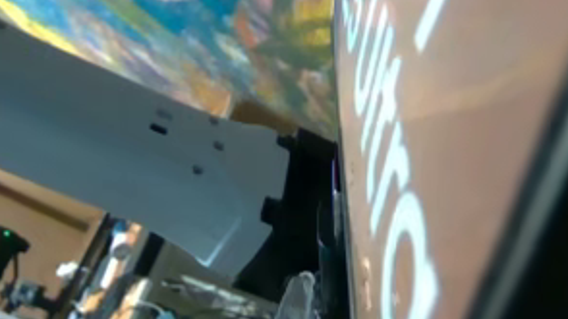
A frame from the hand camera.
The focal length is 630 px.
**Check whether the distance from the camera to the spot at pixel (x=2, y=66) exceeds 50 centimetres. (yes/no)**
no

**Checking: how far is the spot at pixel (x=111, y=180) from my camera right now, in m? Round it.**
0.29 metres

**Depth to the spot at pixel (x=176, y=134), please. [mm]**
300 millimetres

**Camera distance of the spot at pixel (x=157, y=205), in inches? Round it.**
12 inches

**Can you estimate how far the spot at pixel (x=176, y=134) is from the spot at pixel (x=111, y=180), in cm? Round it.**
4 centimetres

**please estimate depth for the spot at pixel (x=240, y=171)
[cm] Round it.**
31 centimetres

